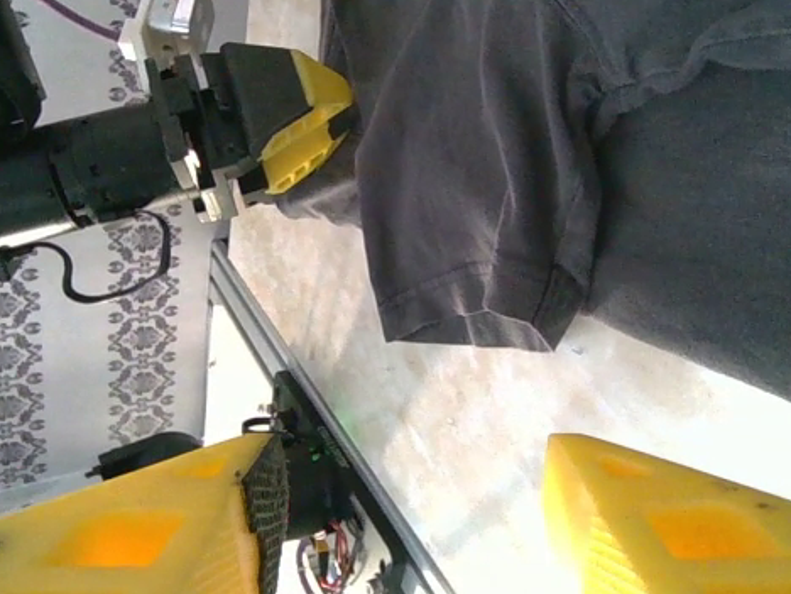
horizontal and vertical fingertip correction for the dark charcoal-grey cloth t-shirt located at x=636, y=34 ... right: 7.5 cm; up: 3.1 cm
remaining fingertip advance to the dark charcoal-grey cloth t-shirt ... 15.3 cm
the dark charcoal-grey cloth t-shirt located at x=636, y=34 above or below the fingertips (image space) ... above
